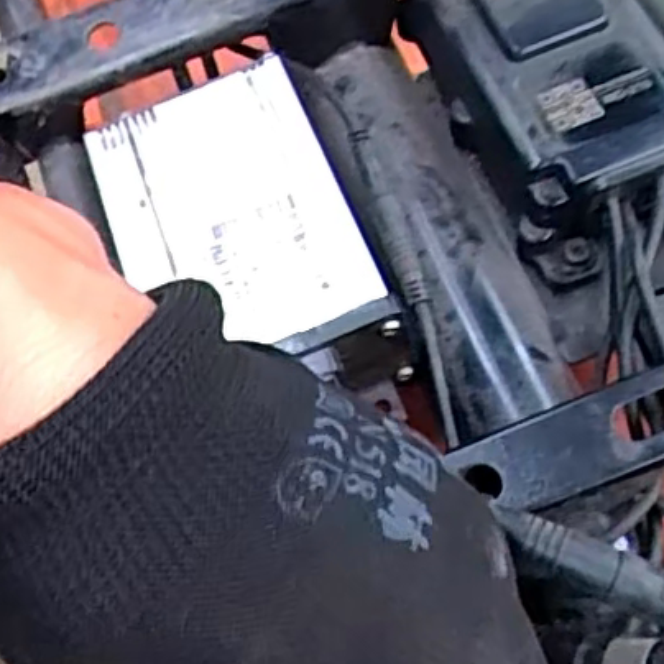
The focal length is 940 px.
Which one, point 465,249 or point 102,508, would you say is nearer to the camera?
point 102,508

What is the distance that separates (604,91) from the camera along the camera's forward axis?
273 millimetres

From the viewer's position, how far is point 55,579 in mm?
141

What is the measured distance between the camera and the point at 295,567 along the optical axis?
5.68 inches

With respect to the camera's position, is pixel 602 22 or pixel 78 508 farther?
pixel 602 22

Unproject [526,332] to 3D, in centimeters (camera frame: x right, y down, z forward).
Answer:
(5.6, 0.0, 26.8)

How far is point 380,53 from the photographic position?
31.9 centimetres

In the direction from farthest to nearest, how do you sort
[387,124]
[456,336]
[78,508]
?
[387,124] → [456,336] → [78,508]

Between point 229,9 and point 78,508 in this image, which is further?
point 229,9

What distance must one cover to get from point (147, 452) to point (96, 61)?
0.185 metres

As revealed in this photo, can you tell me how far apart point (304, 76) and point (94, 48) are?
66mm

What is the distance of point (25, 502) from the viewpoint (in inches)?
5.39

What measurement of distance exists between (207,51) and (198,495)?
0.193 m

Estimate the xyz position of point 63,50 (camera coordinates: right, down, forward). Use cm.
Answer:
(-8.4, -8.8, 29.7)

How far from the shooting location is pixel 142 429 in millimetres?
143

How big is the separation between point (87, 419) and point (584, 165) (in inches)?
6.89

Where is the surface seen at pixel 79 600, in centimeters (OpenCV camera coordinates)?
(-3.8, 4.0, 14.3)

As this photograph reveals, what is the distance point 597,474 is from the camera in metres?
0.223

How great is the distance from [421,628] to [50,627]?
0.057m

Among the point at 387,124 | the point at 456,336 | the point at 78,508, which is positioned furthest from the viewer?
the point at 387,124

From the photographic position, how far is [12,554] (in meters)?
0.139

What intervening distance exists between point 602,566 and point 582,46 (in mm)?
163

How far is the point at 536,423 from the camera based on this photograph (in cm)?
23.0
